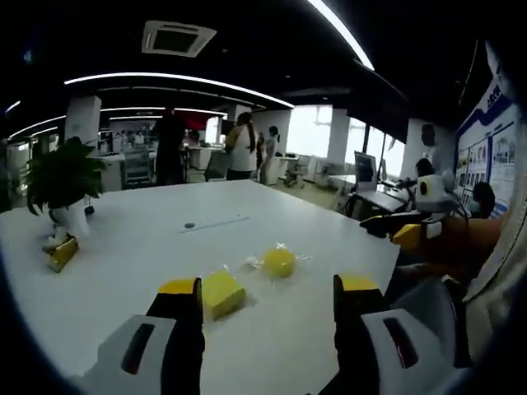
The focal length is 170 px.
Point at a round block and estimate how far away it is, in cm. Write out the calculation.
Pixel: (278, 262)
Endpoints: (264, 259), (294, 265)
Span in the image = √((294 - 264)² + (265 - 259)²) = 31 px
Real span ≈ 7.3 cm
Depth = focal length · real span / span in the image = 170 · 7.3 / 31 = 40.0 cm
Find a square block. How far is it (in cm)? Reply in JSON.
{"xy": [221, 294], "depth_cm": 27.2}
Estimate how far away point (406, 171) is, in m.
3.314
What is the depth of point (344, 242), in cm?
58.6
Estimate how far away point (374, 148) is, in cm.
398.5
